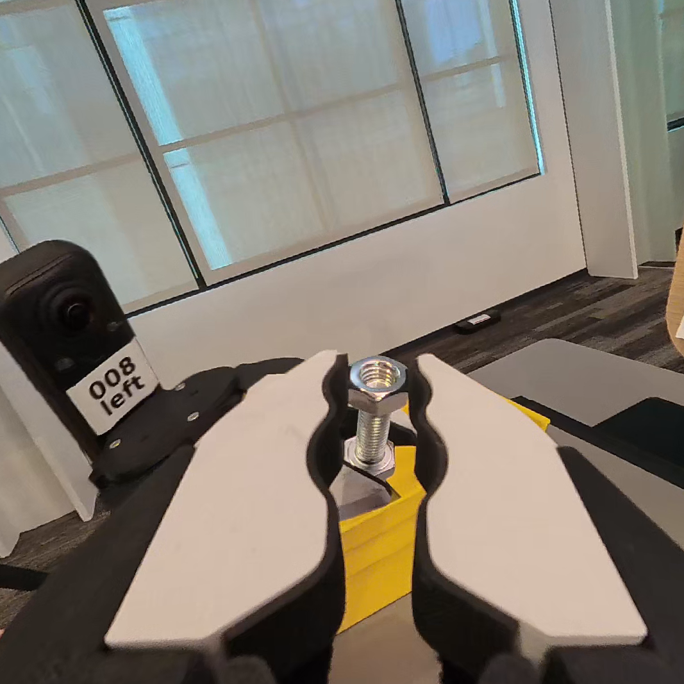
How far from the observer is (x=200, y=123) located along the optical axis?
278.7 cm

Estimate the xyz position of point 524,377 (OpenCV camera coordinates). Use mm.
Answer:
(281, 58, 755)

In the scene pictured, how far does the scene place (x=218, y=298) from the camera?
2.871 m

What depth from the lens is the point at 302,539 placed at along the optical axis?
0.248 ft

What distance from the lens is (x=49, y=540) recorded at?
2388mm

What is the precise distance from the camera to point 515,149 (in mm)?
3317

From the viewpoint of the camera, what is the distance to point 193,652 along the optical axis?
0.201 feet

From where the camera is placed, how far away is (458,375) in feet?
0.377

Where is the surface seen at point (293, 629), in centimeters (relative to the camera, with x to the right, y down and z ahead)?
(-0.6, 3.9, 6.8)

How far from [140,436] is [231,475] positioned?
0.524 feet

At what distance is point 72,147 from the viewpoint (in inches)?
104.20

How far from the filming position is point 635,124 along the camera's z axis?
313.1 cm

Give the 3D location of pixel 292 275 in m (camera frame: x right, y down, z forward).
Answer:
(-0.251, -0.348, 2.966)
